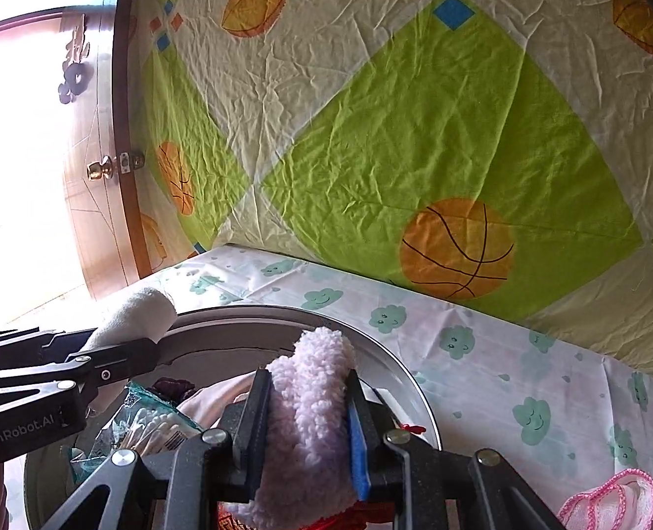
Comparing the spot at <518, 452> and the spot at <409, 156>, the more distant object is the spot at <409, 156>.
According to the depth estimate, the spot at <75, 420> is 7 centimeters from the camera.
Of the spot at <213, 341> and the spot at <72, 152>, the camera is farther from the spot at <72, 152>.
